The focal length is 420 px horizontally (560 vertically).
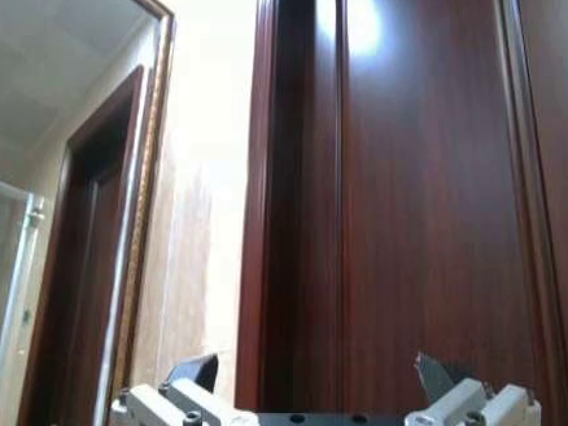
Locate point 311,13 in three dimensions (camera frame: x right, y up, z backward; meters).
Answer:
(0.074, 0.391, -1.109)

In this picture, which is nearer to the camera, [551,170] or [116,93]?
[551,170]

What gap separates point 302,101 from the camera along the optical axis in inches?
41.65

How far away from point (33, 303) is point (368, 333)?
1616 mm

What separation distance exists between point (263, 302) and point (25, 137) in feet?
6.02

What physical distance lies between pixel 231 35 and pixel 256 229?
524 mm

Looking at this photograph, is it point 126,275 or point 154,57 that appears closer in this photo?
point 126,275

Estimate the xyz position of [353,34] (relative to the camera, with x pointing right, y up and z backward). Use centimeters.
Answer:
(16.4, 31.5, -99.1)

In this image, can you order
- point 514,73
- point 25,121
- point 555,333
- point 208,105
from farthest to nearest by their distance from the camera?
1. point 25,121
2. point 208,105
3. point 514,73
4. point 555,333

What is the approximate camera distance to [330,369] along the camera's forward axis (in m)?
0.81

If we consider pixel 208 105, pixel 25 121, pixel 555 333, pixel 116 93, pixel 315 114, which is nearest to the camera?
pixel 555 333

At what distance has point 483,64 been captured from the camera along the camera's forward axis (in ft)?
2.42

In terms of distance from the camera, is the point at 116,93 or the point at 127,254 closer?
the point at 127,254

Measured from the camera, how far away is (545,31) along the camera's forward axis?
2.195 ft

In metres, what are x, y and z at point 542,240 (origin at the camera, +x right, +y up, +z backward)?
(0.376, -0.030, -0.596)

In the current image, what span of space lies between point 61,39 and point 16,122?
0.59 meters

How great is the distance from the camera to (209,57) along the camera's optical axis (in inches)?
50.74

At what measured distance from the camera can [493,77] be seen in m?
0.72

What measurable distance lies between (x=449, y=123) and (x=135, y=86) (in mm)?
1129

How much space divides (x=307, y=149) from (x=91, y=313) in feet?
3.03

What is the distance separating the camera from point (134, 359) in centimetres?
107.6

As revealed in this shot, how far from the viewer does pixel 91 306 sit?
57.98 inches

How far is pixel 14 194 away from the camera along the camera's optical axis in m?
2.13
